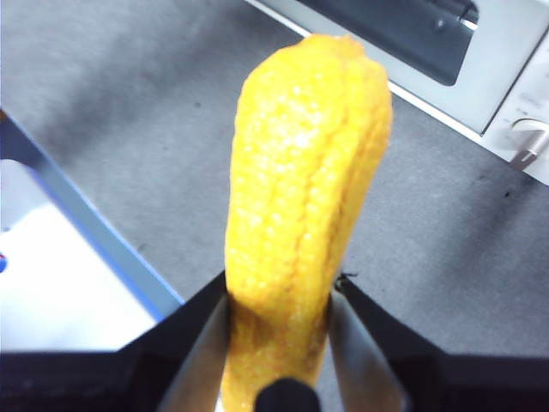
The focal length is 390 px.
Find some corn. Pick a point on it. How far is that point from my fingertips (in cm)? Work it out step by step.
Where the fingertips would meet: at (280, 279), depth ~ 13.4 cm
Corn: at (304, 190), depth ~ 8.9 cm
Ahead = object depth - fingertip depth = 8.9 - 13.4 = -4.5 cm
Right of the fingertips ~ 0.6 cm
Down from the fingertips ~ -2.9 cm
Straight-line distance = sqrt(ahead**2 + right**2 + down**2) = sqrt((-4.5)**2 + 0.6**2 + (-2.9)**2) = 5.4 cm
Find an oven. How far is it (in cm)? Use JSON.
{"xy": [506, 78], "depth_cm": 23.4}
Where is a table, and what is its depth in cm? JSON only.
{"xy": [129, 112], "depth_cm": 43.0}
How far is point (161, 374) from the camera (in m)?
0.068
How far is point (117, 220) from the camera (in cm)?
40.0
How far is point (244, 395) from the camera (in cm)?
11.6
